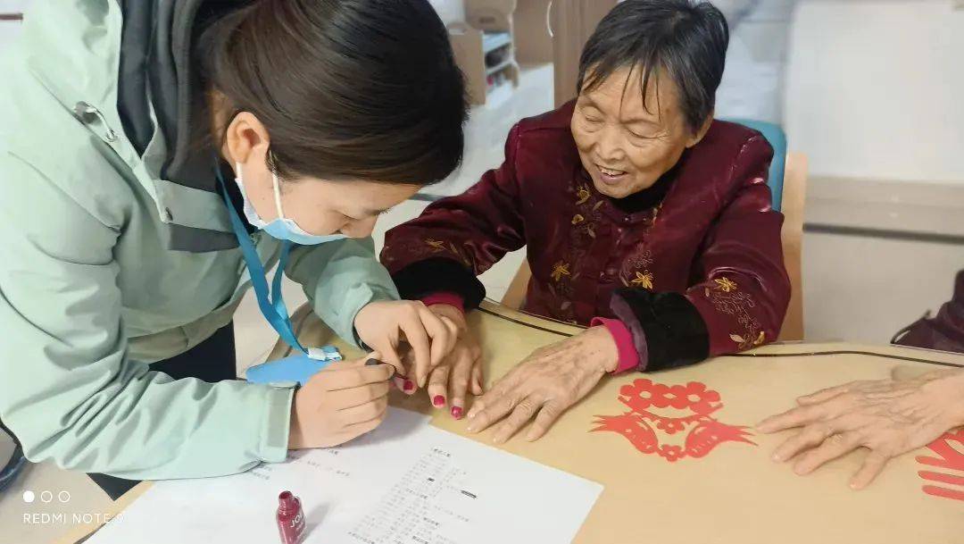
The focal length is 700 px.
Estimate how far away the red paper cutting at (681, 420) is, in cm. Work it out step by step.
Opposite edges: (589, 429), (753, 442)
Actual span ≈ 18.7 cm
Span in the image = √((753 − 589)² + (442 − 429)²) = 165 px
Depth = focal length × actual span ÷ span in the image = 700 × 18.7 ÷ 165 = 79.3 cm
